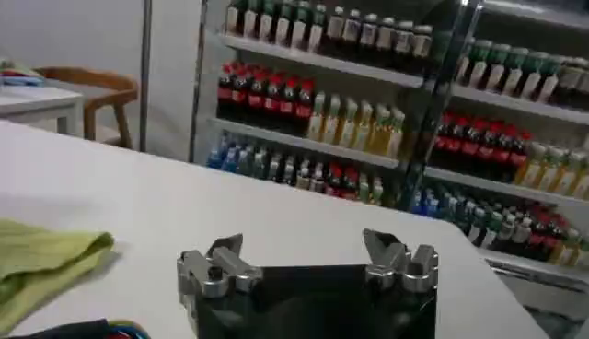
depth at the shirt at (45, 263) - 33.9cm
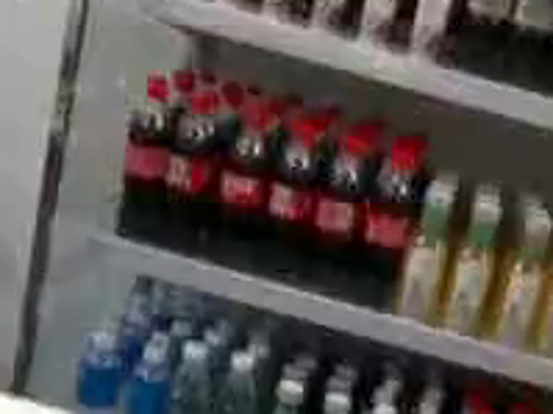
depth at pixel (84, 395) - 143.7cm
